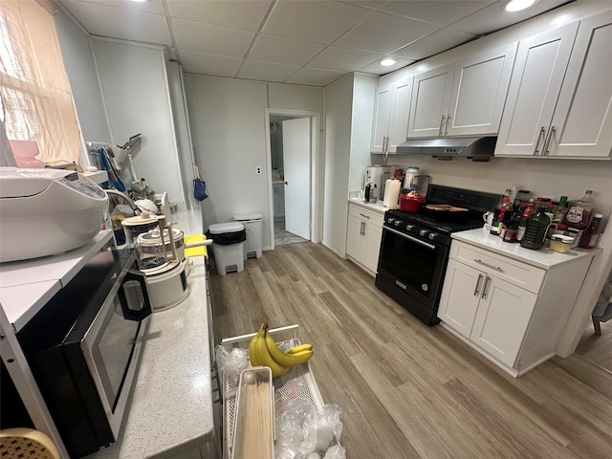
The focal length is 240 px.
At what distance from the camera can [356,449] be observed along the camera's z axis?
1273mm

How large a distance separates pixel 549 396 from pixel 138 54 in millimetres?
3992

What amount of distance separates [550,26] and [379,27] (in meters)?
1.04

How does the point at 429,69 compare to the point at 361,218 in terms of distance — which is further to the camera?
the point at 361,218

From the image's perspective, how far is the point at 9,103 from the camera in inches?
40.4

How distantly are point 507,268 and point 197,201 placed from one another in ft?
9.97

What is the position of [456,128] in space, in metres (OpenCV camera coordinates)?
(1.30, -0.87, 2.08)

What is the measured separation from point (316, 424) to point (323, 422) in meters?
0.03

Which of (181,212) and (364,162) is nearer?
(181,212)

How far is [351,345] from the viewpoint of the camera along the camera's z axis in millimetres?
1938

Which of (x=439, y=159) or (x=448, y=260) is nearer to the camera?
(x=448, y=260)

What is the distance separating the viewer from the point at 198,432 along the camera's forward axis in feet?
2.05

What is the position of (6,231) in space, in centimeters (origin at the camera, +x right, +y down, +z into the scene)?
(-64, 1, 52)

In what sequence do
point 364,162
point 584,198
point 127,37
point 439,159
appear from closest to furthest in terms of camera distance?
point 584,198 < point 127,37 < point 439,159 < point 364,162

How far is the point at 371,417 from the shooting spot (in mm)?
1427

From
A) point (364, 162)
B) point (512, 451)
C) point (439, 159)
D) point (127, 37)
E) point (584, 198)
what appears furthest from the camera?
point (364, 162)

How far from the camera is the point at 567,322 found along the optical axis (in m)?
1.75

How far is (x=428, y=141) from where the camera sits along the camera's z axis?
230cm

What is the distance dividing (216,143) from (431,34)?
8.29 ft

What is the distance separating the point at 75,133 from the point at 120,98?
0.83 m

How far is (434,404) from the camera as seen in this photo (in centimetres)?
149

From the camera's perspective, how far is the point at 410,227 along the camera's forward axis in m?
2.17

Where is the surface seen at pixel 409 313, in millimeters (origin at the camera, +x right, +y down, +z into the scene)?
(993, 801, 2312)
